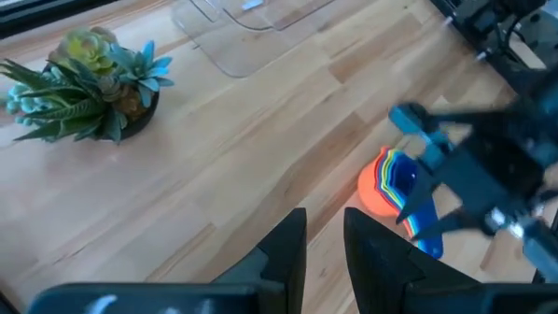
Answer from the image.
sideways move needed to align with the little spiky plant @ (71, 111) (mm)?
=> 196 mm left
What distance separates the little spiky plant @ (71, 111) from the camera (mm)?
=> 242 mm
